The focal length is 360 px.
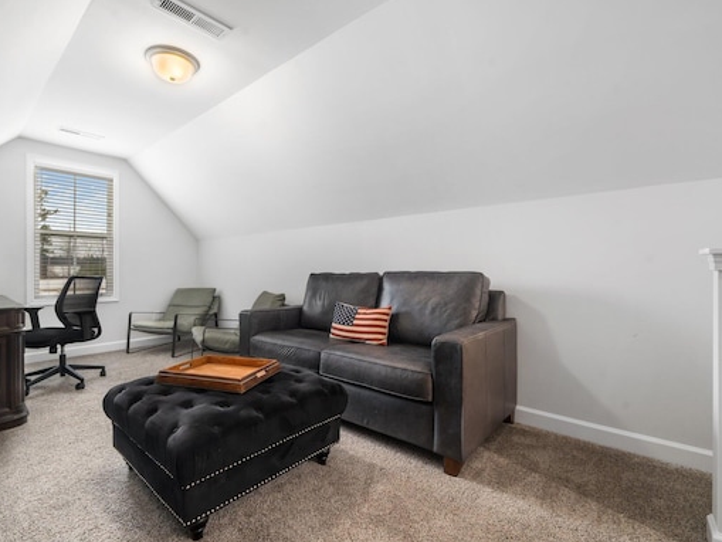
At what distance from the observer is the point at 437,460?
6.68ft

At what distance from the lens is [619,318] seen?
229 centimetres

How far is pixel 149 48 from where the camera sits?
2326mm

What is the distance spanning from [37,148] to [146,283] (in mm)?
1933

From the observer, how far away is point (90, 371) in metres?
3.49

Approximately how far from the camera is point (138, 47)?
2329 millimetres

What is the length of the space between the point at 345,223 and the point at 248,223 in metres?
1.45

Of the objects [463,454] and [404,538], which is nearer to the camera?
[404,538]

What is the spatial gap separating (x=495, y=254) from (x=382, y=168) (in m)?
1.10

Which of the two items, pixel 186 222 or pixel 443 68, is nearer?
pixel 443 68

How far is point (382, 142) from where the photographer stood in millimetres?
2781

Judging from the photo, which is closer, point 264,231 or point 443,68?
point 443,68

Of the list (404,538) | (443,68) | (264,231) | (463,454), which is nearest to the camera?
(404,538)

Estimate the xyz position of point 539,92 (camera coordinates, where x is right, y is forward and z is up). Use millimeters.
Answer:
(965, 2106, 973)

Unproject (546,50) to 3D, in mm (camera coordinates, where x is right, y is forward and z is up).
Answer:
(917, 1931, 1102)

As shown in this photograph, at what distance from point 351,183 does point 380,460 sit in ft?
7.23

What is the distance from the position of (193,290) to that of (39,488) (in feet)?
11.4

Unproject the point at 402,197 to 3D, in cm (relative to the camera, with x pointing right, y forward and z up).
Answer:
(33, 314, 61)

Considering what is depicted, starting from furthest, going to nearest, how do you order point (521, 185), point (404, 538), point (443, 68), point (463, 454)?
point (521, 185)
point (443, 68)
point (463, 454)
point (404, 538)

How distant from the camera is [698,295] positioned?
2.09m

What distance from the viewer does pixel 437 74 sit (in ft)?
7.28

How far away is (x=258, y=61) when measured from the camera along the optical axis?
98.6 inches

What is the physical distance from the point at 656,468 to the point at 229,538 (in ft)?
7.10
